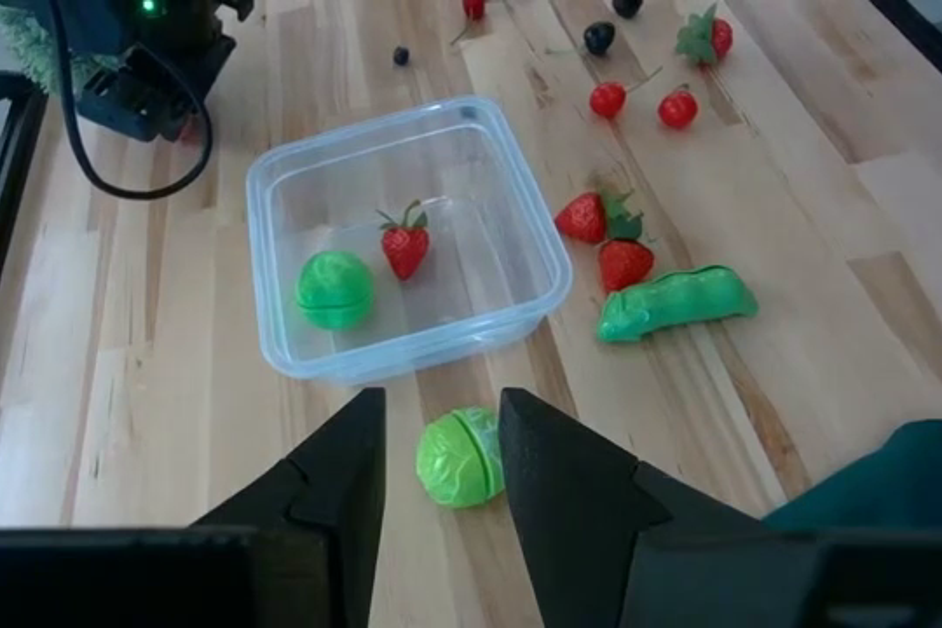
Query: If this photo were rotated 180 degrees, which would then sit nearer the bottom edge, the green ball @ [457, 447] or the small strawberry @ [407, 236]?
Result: The small strawberry
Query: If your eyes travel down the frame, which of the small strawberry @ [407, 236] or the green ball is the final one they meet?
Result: The green ball
